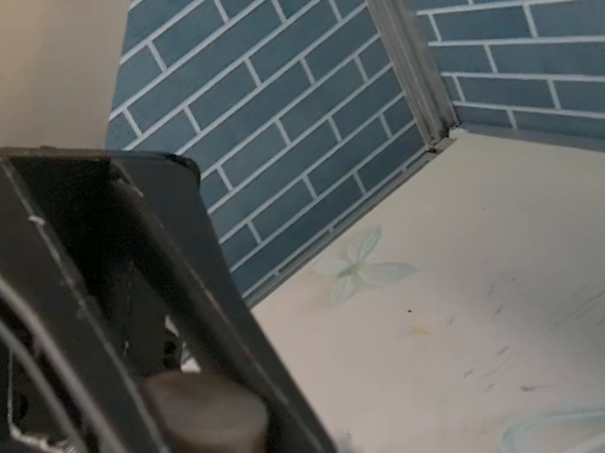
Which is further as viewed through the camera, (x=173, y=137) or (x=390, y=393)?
(x=173, y=137)

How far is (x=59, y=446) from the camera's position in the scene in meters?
0.099

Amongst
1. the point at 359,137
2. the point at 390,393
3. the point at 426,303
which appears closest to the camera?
the point at 390,393

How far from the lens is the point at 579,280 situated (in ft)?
1.940

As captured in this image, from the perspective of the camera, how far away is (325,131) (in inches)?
32.25

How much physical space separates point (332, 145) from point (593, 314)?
358 millimetres

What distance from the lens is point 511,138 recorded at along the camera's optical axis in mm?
798

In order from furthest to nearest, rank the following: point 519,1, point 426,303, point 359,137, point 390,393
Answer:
1. point 359,137
2. point 519,1
3. point 426,303
4. point 390,393

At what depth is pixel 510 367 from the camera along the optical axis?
1.790 ft

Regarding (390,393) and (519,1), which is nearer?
(390,393)

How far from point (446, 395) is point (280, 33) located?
0.419 meters

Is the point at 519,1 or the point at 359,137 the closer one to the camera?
the point at 519,1

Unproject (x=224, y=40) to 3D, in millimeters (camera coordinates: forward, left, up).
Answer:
(718, 94, 202)

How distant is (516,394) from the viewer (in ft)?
1.720

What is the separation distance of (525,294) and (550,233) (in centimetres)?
7.7

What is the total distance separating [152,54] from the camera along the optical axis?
0.675 meters

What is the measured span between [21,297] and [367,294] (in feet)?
1.951

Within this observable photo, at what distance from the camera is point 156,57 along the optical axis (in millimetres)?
679

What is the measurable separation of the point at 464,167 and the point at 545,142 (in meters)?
0.076

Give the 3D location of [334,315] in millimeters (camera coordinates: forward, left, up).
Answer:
(668, -24, -85)

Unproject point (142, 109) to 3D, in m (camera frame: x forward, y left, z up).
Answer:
(0.683, 0.182, 0.126)

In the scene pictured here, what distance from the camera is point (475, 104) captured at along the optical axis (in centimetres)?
83.8

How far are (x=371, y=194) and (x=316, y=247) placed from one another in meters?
0.133
